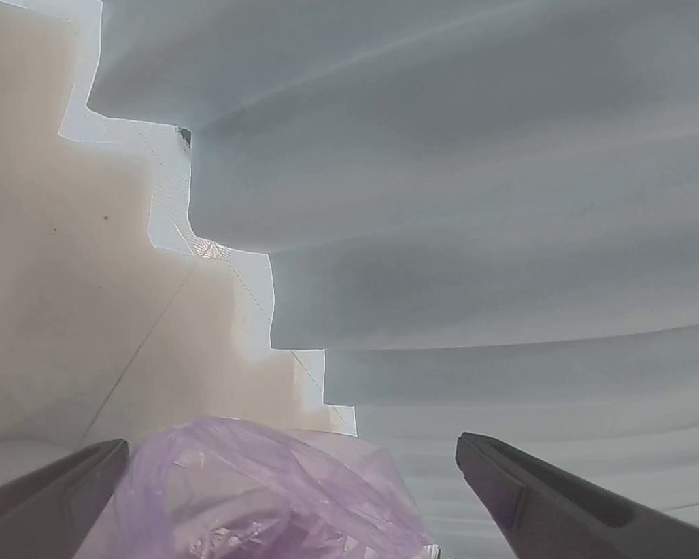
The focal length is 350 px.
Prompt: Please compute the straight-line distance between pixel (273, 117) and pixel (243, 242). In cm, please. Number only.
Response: 15.0

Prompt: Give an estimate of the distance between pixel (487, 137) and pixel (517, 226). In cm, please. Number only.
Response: 16.5

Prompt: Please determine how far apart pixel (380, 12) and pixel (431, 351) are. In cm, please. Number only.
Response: 48.1

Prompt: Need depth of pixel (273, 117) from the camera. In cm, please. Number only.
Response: 33.9

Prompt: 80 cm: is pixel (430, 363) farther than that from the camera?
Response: No.

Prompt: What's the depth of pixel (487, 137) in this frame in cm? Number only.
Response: 25.7

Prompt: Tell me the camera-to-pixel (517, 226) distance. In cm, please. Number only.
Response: 39.0

